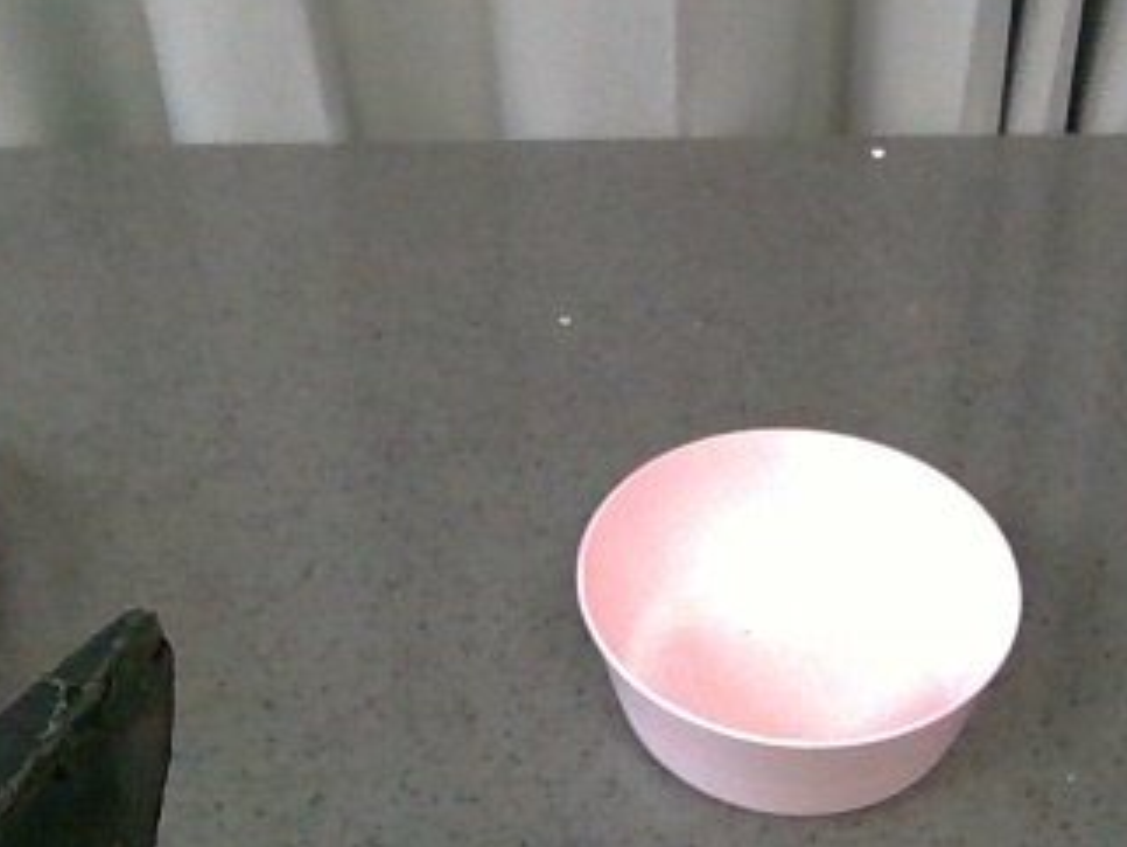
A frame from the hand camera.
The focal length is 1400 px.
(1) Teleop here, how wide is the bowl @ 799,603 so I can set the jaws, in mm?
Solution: Approximately 120 millimetres.
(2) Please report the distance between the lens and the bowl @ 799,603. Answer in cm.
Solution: That's 44.2 centimetres.
